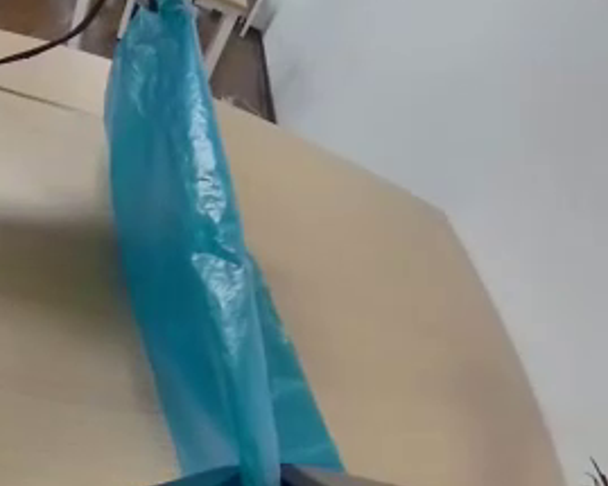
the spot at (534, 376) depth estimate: 54.5 centimeters.
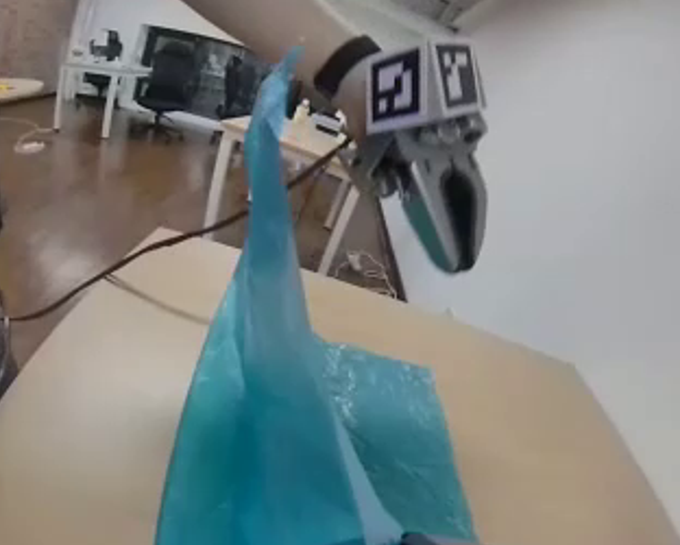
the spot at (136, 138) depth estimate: 417.4 centimeters.
